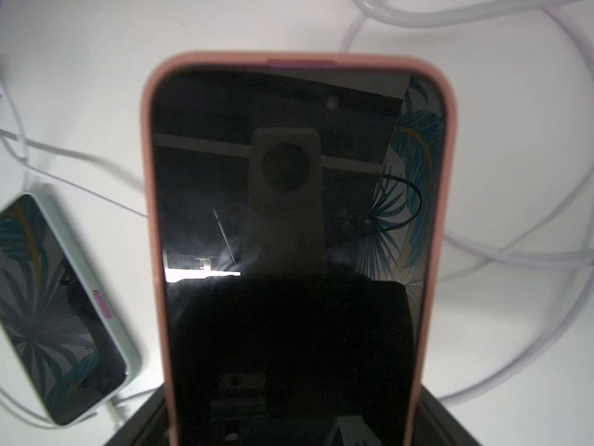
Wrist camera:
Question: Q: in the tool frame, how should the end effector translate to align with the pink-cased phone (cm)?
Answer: left: 1.5, up: 9.4

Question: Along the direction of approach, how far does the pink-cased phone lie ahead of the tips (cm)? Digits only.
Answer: 0.6

